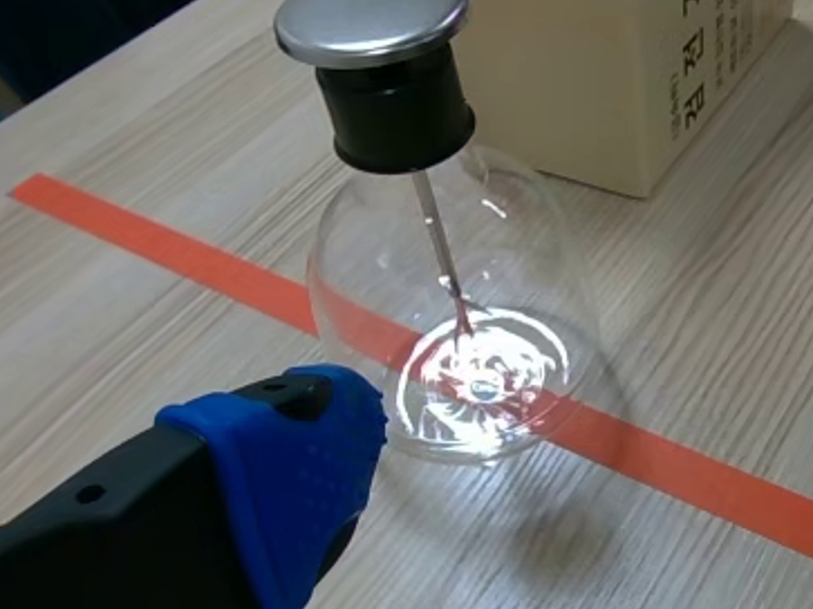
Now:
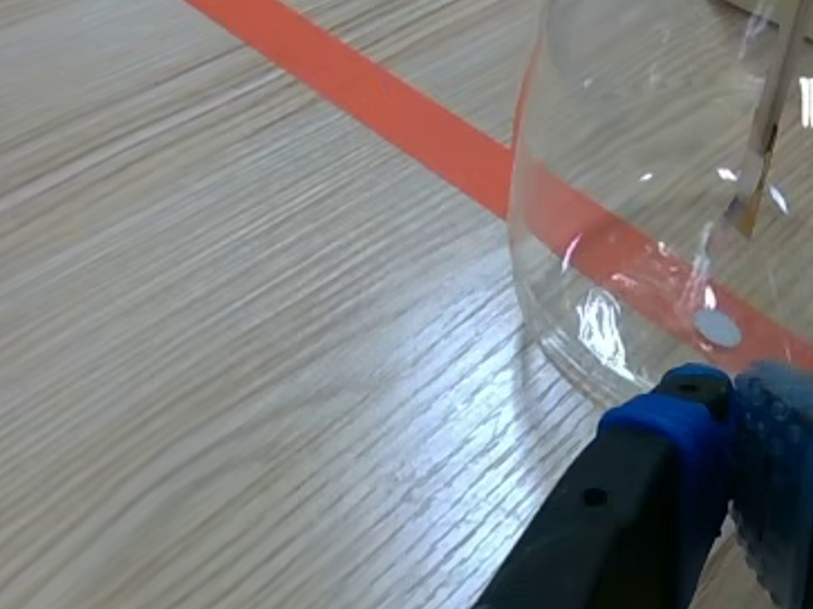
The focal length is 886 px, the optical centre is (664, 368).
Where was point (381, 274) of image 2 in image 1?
hidden
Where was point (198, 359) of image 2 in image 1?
hidden
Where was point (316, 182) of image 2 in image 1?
[241, 358]
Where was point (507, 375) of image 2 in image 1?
hidden
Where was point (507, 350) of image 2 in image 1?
hidden
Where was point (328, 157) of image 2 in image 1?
[245, 340]
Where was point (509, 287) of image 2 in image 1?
hidden
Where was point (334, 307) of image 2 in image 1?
hidden
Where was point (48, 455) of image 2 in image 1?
hidden
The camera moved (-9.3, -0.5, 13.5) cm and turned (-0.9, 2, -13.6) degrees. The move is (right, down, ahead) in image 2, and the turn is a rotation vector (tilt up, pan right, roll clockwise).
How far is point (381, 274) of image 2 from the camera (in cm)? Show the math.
Same point in image 1: hidden, so can't triangulate
Depth by eye ≈ 20.2 cm
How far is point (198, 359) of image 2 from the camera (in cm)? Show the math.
Same point in image 1: hidden, so can't triangulate
Depth by eye ≈ 18.3 cm
